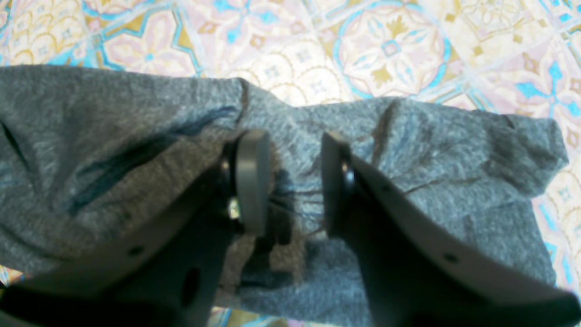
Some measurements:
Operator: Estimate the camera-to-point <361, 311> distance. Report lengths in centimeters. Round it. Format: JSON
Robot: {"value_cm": 15}
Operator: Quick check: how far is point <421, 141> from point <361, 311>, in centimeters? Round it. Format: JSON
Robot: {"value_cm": 11}
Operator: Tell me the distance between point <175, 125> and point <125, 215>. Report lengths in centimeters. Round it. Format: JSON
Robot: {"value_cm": 6}
